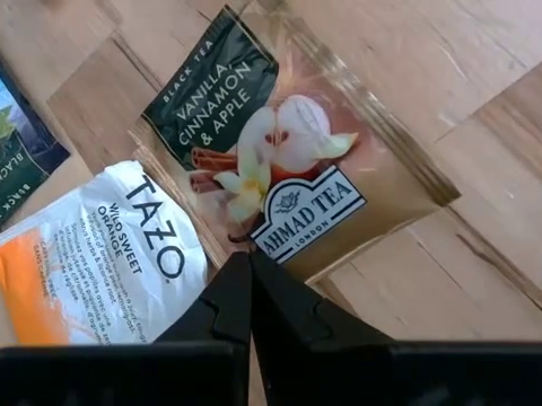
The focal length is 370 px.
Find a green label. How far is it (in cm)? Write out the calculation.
Location: (218, 89)
Endpoints: (171, 151), (255, 41)
Size in pixels = √((255 − 171)² + (151 − 41)²) = 138 px
Actual size ≈ 4.4 cm
Distance from the camera = focal length × actual size ÷ size in pixels = 370 × 4.4 ÷ 138 = 11.8 cm
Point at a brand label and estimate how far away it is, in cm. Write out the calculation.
Location: (308, 206)
Endpoints: (256, 241), (344, 177)
Size in pixels = √((344 − 256)² + (241 − 177)²) = 109 px
Actual size ≈ 3.2 cm
Distance from the camera = focal length × actual size ÷ size in pixels = 370 × 3.2 ÷ 109 = 10.9 cm
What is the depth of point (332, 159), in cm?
10.7
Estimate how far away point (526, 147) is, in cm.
9.3
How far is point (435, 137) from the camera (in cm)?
10.0
